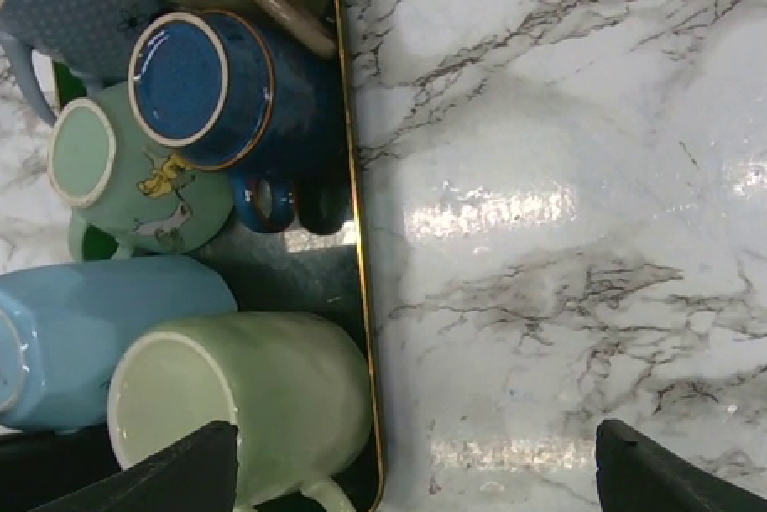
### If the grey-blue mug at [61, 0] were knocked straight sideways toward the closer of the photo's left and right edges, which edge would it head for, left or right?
left

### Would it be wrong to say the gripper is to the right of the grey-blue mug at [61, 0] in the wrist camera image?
no

